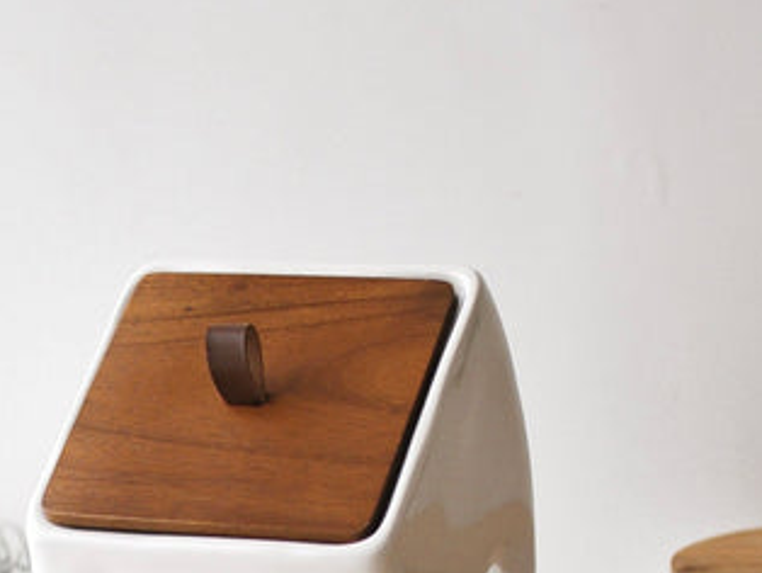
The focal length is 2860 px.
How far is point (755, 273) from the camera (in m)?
1.055
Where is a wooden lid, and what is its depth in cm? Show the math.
Pixel: (270, 445)
Opposite edges: (47, 484), (450, 328)
Apparent span = √((450 − 47)² + (484 − 328)²) = 432 px
Actual span ≈ 13.9 cm
Distance from the camera = focal length × actual span / apparent span = 2860 × 13.9 / 432 = 92.0 cm
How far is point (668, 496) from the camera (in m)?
1.078
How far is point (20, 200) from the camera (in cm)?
111.1
